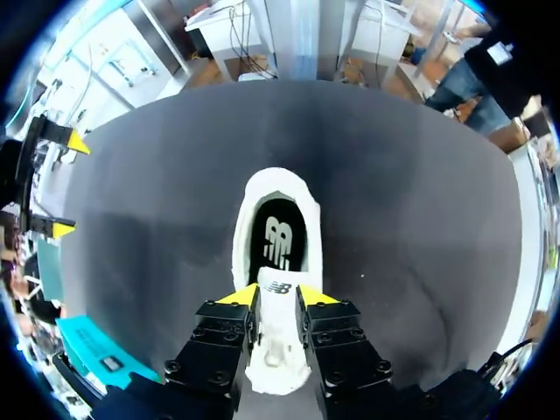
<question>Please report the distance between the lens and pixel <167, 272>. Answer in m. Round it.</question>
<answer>0.26 metres.</answer>
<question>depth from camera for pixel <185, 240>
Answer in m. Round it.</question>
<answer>0.26 metres.</answer>
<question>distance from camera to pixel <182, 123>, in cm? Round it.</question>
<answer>30 centimetres.</answer>
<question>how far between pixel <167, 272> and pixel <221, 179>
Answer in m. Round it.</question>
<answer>0.18 metres.</answer>
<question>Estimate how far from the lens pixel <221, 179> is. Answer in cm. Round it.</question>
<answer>27 centimetres.</answer>
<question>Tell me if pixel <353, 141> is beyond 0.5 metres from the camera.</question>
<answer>No.</answer>
